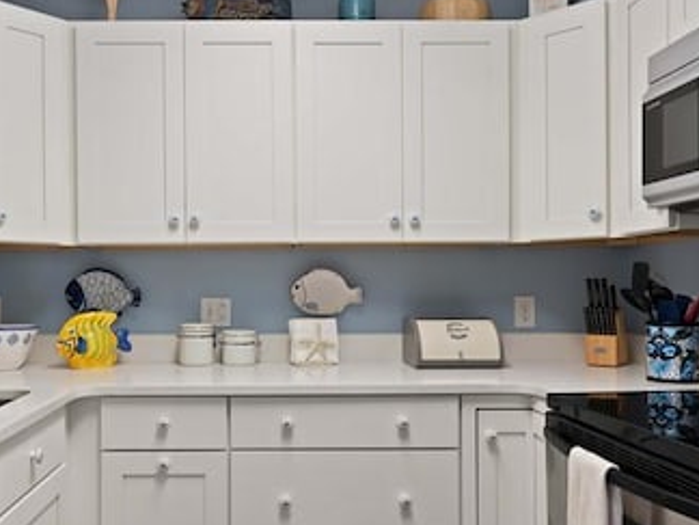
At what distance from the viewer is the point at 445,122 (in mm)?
3156

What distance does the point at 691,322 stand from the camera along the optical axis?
106 inches

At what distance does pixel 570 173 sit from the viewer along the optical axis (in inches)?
118

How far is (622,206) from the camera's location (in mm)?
2792

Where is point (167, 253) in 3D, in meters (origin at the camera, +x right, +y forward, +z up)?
(-0.68, 3.39, 0.03)

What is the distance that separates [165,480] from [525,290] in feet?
5.07

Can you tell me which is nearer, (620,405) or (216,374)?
(620,405)

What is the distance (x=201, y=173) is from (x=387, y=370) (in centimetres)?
92

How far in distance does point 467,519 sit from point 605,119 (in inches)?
50.8

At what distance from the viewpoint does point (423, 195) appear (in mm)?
3149

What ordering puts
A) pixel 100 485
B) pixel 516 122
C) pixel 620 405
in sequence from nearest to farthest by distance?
pixel 620 405 < pixel 100 485 < pixel 516 122

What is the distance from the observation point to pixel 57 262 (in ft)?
11.0

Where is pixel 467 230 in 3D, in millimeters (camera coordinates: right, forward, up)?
(398, 3164, 109)

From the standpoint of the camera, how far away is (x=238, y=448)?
2.69 m

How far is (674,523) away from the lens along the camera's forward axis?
164 centimetres

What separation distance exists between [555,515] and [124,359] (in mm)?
1693

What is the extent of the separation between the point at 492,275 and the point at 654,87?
4.07 ft

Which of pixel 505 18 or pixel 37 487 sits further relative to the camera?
pixel 505 18

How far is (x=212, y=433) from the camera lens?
269cm

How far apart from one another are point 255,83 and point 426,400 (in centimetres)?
121

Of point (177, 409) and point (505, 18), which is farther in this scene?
point (505, 18)

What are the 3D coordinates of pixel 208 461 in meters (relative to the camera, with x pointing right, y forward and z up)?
(-0.42, 2.68, -0.59)

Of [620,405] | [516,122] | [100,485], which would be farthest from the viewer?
[516,122]
